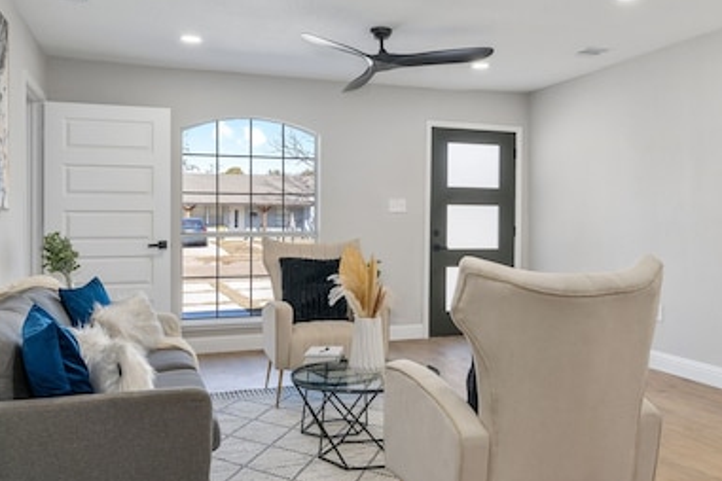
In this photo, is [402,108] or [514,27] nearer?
[514,27]

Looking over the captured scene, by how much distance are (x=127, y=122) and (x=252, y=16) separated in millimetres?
1755

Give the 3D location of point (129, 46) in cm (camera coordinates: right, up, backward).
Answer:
(-173, 148, -563)

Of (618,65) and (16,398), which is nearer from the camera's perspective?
(16,398)

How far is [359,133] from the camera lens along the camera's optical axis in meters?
6.74

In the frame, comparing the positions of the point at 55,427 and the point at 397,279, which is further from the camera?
the point at 397,279

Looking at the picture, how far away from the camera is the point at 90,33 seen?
17.3 feet

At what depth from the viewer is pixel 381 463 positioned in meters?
3.44

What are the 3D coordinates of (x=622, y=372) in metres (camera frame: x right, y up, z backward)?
(0.81, -0.41, -2.13)

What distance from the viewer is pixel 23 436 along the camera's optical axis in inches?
89.7

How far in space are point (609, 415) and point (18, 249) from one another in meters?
3.88

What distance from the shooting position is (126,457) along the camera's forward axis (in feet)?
7.73

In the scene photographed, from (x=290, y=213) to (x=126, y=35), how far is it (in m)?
2.15

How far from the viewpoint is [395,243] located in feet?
22.6

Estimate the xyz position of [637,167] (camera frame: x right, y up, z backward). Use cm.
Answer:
(224, 59, -553)

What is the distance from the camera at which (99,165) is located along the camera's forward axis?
5853mm

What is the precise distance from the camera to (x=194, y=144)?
255 inches

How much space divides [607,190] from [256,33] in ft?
10.3

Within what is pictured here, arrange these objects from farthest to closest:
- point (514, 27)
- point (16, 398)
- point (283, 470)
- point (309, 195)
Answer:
1. point (309, 195)
2. point (514, 27)
3. point (283, 470)
4. point (16, 398)

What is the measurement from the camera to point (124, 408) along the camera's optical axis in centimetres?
235

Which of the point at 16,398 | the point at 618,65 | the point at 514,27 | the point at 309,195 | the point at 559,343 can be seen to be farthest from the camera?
the point at 309,195

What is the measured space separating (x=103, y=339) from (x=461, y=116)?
5027 mm

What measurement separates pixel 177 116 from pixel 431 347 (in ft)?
9.90
